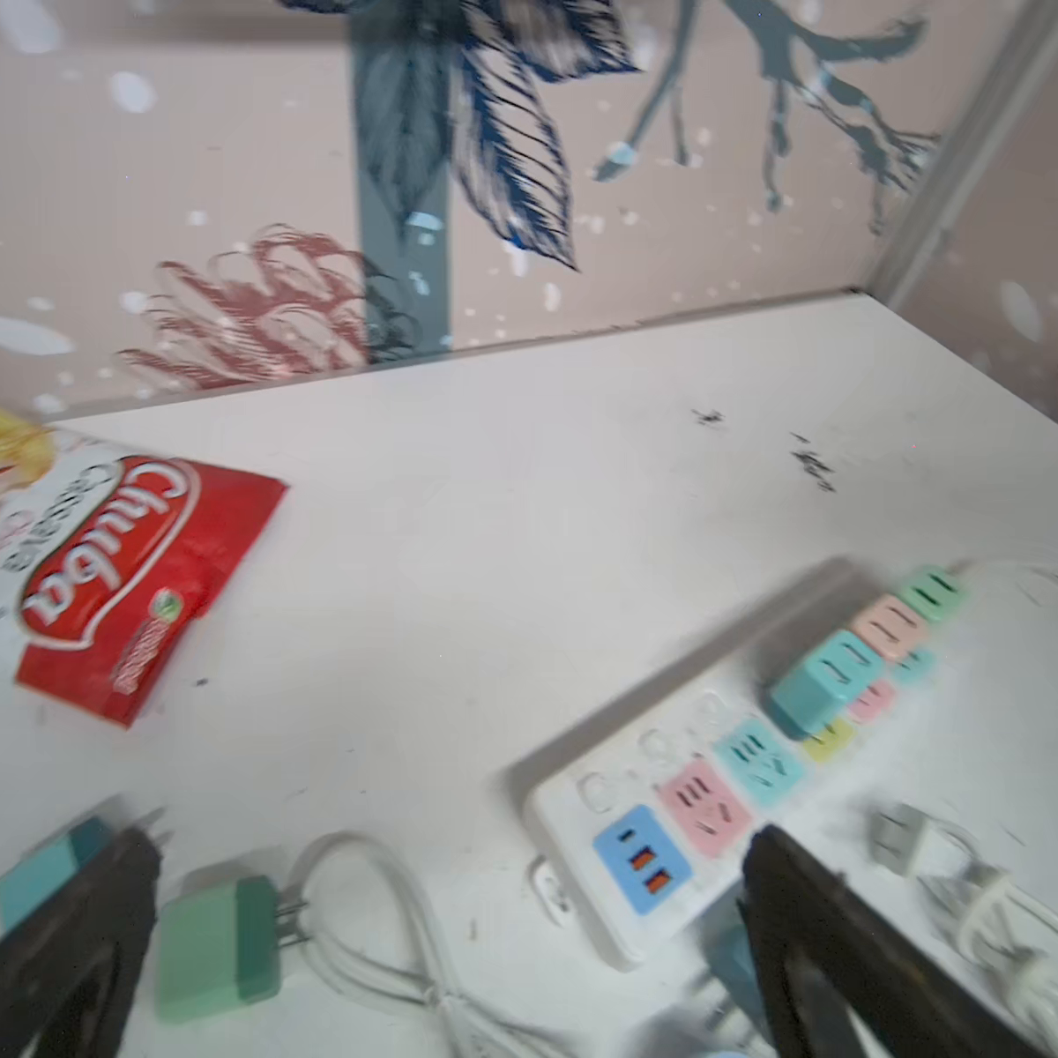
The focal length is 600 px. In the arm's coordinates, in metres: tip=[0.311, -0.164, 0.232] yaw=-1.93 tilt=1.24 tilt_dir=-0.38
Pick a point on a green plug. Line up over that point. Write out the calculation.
Green plug: at (215, 944)
Going straight down, the gripper lands at: (407, 1031)
Offset right in the picture ≈ -0.081 m
Offset up in the picture ≈ 0.024 m
Picture right, in the arm's axes = (cos(yaw), sin(yaw)) = (cos(-1.93), sin(-1.93)) = (-0.352, -0.936)
Picture up, in the arm's axes = (-sin(yaw), cos(yaw)) = (0.936, -0.352)
Move = offset right · picture right + offset up · picture up = -0.081 · (-0.352, -0.936) + 0.024 · (0.936, -0.352) = (0.051, 0.067) m
New position = tip + move = (0.311, -0.164) + (0.051, 0.067) = (0.362, -0.097) m
Length of the move = √(0.051² + 0.067²) = 0.084 m
Lined up to begin with (within 0.02 m)? 0.084 ≥ 0.02, so no
